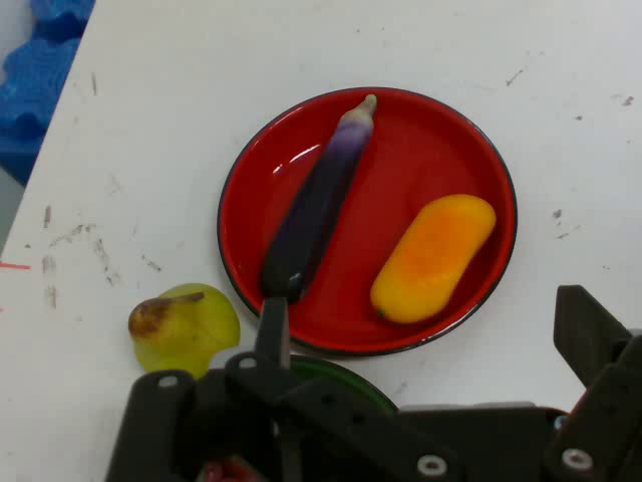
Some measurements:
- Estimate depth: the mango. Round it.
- 0.44 m
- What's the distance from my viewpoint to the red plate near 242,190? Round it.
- 0.50 m
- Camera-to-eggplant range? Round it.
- 0.48 m
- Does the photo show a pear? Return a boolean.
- True
